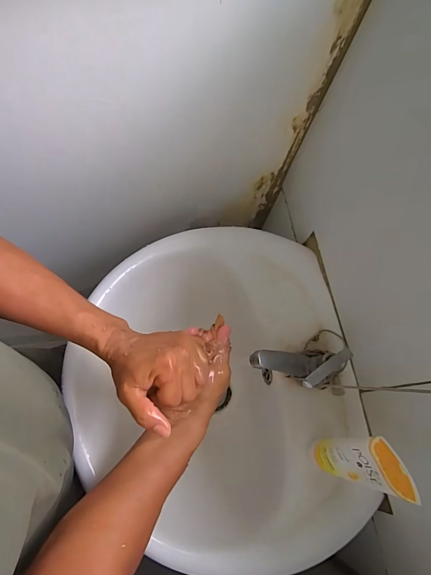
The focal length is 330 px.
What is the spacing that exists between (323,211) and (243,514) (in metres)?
0.495

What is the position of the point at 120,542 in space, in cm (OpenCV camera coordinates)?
(-8.8, 23.9, 25.9)

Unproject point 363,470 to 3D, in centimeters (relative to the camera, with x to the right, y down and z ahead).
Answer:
(14.7, 19.1, 33.1)

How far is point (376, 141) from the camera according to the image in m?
0.515

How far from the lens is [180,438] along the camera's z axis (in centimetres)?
34.1

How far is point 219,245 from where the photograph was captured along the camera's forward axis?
526 millimetres

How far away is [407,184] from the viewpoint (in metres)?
0.533

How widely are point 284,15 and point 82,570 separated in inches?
22.12

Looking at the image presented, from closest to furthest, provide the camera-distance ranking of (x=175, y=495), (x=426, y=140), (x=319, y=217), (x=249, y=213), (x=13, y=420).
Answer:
(x=13, y=420), (x=175, y=495), (x=426, y=140), (x=319, y=217), (x=249, y=213)

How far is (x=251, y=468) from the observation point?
468 millimetres

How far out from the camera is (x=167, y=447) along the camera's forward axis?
1.092ft

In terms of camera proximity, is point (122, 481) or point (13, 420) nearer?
point (13, 420)

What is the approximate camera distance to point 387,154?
52.0 cm

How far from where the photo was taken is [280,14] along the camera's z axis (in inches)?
15.49

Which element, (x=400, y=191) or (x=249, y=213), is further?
(x=249, y=213)

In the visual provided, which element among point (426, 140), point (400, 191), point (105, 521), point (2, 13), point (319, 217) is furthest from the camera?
point (319, 217)

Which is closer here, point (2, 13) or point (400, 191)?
point (2, 13)

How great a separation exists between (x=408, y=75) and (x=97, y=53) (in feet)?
1.115

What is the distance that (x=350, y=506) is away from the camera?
1.271 feet

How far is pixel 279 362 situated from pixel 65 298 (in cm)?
26.9

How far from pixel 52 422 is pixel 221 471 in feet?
0.929

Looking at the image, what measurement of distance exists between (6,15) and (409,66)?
408mm

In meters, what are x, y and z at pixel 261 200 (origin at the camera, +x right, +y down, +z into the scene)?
(0.075, -0.147, 0.666)
